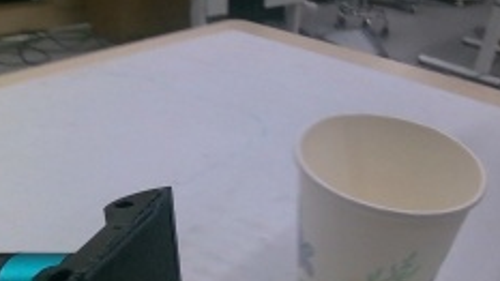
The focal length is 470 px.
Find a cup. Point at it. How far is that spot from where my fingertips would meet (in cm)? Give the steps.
Where the fingertips would meet: pixel (351, 240), depth ~ 11.4 cm
Cup: pixel (391, 179), depth ~ 20.3 cm
Ahead = object depth - fingertip depth = 20.3 - 11.4 = 8.9 cm
Right of the fingertips ~ 2.5 cm
Down from the fingertips ~ -2.1 cm
Straight-line distance = sqrt(ahead**2 + right**2 + down**2) = sqrt(8.9**2 + 2.5**2 + (-2.1)**2) = 9.5 cm
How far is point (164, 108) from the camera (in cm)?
36.9
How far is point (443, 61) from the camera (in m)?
2.775
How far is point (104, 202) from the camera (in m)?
0.260
